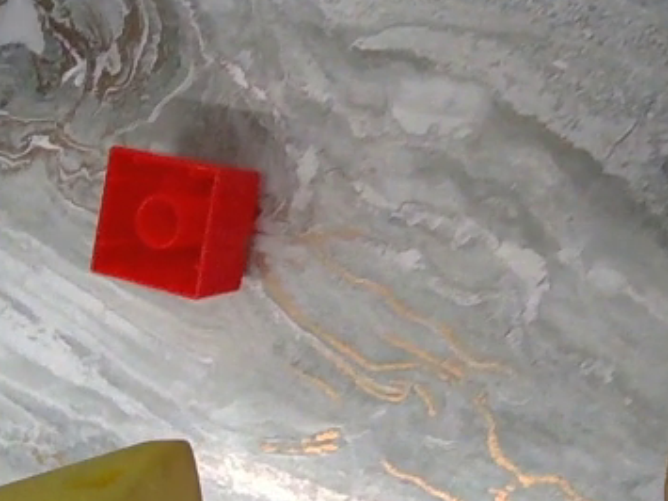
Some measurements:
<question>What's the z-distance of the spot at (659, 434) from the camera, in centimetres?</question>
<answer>15.9 cm</answer>
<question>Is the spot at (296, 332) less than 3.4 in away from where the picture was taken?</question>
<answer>No</answer>
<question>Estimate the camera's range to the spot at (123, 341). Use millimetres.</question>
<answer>216 mm</answer>
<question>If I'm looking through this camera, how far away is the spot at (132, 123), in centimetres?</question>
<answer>21.1 cm</answer>
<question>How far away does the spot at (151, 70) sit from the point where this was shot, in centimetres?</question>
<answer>20.8 cm</answer>
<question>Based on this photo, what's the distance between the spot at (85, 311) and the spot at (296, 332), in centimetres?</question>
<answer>6.6 cm</answer>
